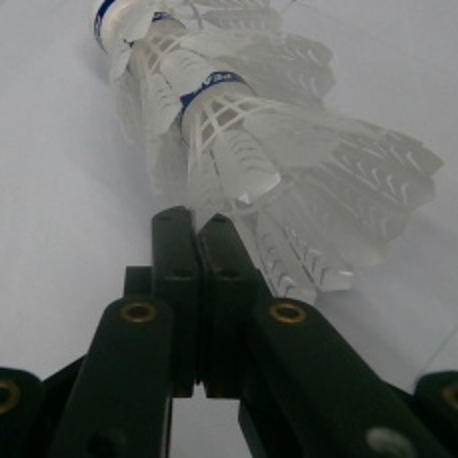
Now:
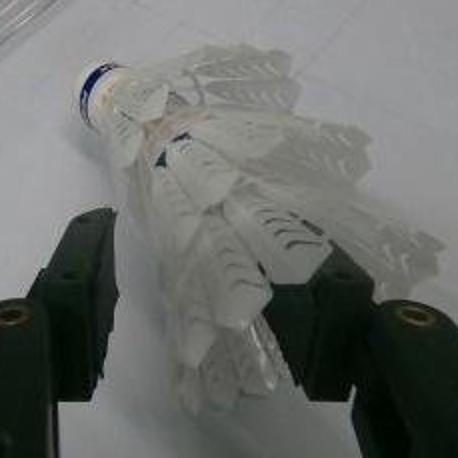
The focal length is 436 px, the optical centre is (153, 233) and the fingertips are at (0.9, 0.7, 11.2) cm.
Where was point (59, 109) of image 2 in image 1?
[75, 29]
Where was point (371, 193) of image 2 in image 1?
[336, 109]
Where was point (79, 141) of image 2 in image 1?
[91, 58]
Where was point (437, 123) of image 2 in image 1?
[411, 48]
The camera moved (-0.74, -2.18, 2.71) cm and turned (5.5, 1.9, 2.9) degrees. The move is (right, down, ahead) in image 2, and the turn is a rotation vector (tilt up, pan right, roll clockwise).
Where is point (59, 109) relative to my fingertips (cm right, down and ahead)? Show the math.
Same point in image 1: (75, 29)
Lens distortion: small
With the camera's turn undone = (75, 29) rotated by (-5.5, -1.9, -2.9) degrees = (54, 81)
Shift in y = 81 - 109 = -28 px
Pixels from centre = 81 - 233 = -152 px
Depth = (focal length * move down - pixels from centre * move ahead) / shift = (436 * (-2.18) - (-152) * 2.71) / (-28) = (-950.48 - (-411.92)) / (-28) = -538.56 / (-28) = 19.2 cm
Right of the camera = (x - centre x) * depth / focal length = (59 - 153) * 19.2 / 436 = -4.1 cm
Down from the camera = (y - centre y) * depth / focal length = (109 - 233) * 19.2 / 436 = -5.5 cm
Offset = (right, down, depth) - fingertips = (-4.1, -5.5, 19.2) - (0.9, 0.7, 11.2) = (-5.0, -6.2, 8.0) cm
Between the fingers? no
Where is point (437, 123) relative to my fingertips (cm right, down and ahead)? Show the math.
Same point in image 1: (411, 48)
Lens distortion: small
With the camera's turn undone = (411, 48) rotated by (-5.5, -1.9, -2.9) degrees = (375, 87)
Shift in x = 375 - 437 = -62 px
Pixels from centre = 375 - 153 = 222 px
Depth = (focal length * move right - pixels from centre * move ahead) / shift = (436 * (-0.74) - 222 * 2.71) / (-62) = (-322.64 - 601.62) / (-62) = -924.26 / (-62) = 14.9 cm
Right of the camera = (x - centre x) * depth / focal length = (437 - 153) * 14.9 / 436 = 9.7 cm
Down from the camera = (y - centre y) * depth / focal length = (123 - 233) * 14.9 / 436 = -3.8 cm
Offset = (right, down, depth) - fingertips = (9.7, -3.8, 14.9) - (0.9, 0.7, 11.2) = (8.8, -4.5, 3.7) cm
Between the fingers? no
